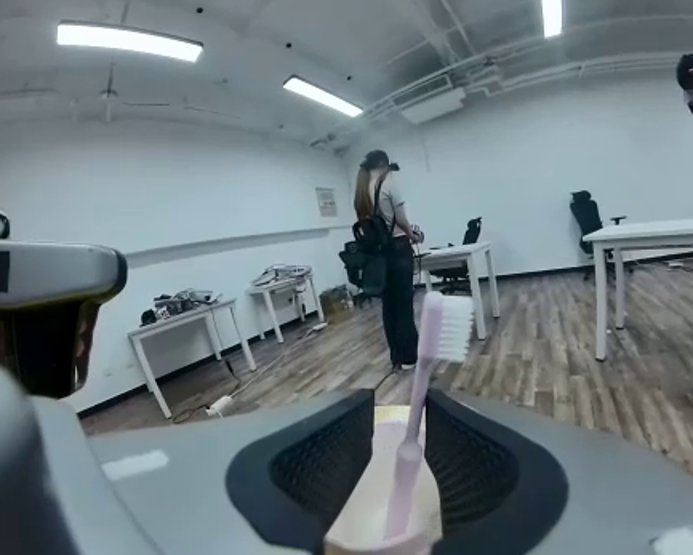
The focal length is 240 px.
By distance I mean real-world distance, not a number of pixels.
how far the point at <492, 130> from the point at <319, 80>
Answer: 8.3 feet
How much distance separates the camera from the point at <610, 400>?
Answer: 2.0 feet
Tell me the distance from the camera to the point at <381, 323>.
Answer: 9.1 feet
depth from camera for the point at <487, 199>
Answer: 10.0 feet
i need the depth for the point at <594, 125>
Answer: 5.7 feet
